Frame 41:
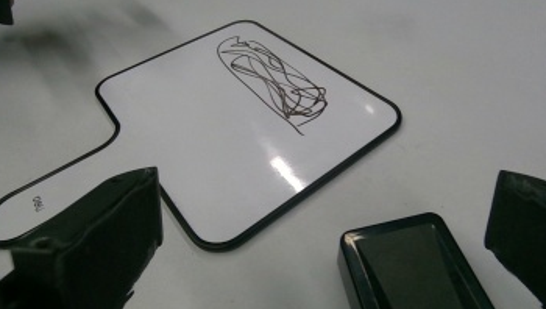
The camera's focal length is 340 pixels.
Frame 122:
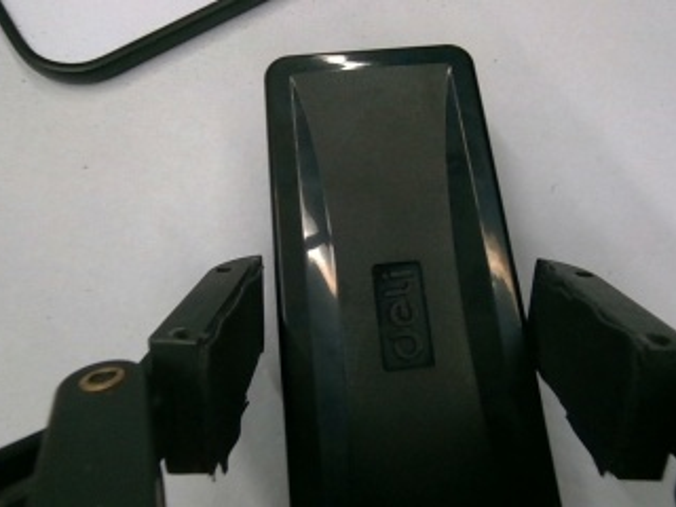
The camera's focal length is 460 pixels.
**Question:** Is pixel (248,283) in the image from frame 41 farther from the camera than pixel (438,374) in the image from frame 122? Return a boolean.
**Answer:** true

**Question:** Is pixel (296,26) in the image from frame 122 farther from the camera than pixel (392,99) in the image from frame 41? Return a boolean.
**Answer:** false

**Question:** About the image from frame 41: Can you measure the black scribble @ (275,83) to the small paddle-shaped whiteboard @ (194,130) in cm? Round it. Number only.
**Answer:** 7

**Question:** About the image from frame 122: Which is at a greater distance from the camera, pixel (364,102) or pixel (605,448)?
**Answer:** pixel (364,102)

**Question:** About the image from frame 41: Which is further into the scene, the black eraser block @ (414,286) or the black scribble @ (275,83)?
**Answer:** black scribble

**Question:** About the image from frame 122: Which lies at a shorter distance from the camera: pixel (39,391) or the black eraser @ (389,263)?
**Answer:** black eraser @ (389,263)

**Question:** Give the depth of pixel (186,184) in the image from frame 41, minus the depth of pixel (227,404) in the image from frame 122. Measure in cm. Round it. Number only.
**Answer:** 14

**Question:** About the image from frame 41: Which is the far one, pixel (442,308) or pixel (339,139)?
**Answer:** pixel (339,139)

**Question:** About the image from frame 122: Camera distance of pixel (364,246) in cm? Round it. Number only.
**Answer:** 8

